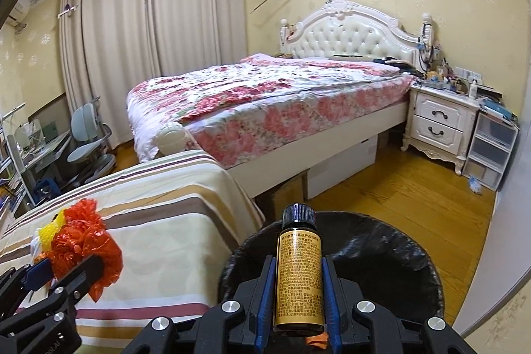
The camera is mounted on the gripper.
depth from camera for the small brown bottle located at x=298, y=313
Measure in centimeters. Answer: 9.1
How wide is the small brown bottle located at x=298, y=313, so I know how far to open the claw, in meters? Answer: 0.021
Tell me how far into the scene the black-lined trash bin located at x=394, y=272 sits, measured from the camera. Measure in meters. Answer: 0.308
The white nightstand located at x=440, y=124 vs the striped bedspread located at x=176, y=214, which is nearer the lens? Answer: striped bedspread
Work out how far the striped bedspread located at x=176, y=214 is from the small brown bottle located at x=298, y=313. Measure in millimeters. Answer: 229
